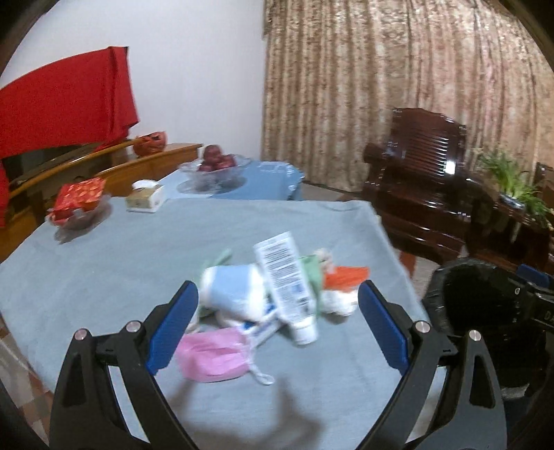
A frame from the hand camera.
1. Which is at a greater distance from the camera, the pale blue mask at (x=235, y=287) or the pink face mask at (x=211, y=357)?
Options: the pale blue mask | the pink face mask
the pale blue mask
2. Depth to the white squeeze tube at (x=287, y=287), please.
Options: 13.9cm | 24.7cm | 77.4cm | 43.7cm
24.7cm
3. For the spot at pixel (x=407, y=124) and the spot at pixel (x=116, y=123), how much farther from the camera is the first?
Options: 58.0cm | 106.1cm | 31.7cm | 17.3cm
58.0cm
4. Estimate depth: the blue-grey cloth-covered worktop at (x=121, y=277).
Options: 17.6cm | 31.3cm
31.3cm
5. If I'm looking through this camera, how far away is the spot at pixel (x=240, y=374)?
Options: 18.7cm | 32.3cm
18.7cm
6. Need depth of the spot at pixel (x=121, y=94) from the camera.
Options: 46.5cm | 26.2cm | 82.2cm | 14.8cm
82.2cm
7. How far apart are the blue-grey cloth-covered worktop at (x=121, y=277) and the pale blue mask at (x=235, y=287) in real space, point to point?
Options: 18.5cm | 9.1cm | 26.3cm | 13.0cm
26.3cm
